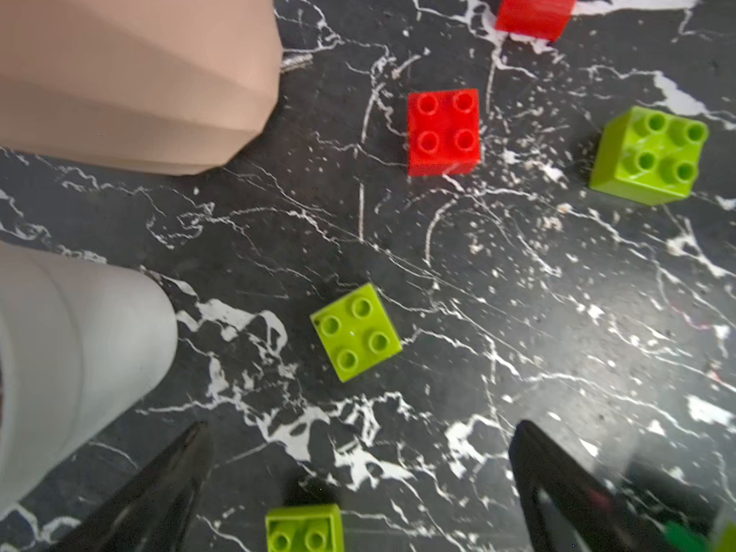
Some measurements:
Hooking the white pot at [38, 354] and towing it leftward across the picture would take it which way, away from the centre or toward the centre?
away from the centre
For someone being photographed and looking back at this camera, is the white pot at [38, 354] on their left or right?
right
